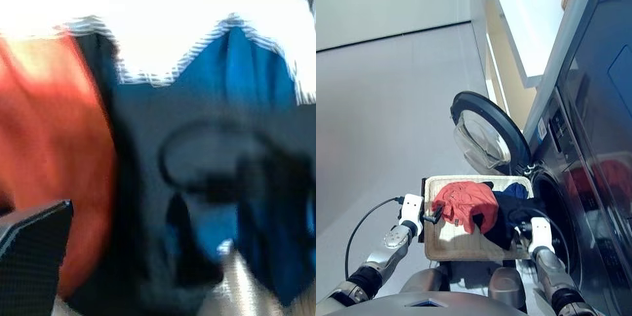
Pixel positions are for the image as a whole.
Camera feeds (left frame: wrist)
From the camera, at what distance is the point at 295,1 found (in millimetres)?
252

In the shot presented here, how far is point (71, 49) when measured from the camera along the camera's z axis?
0.29 meters

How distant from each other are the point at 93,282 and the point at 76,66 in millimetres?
153

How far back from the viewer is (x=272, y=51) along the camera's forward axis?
0.847ft

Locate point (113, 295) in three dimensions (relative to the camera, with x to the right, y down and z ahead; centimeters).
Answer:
(-3.0, 9.5, 26.3)

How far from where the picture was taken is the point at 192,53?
0.917 feet

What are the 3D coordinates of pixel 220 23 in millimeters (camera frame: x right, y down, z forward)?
(44, -94, 268)

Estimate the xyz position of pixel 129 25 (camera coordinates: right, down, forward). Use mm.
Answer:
(-20, -94, 281)

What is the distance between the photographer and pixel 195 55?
0.914ft

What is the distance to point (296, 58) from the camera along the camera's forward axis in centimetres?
25.0

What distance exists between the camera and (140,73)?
0.935ft

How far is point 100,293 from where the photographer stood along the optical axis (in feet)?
0.87

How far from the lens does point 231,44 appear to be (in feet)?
0.88
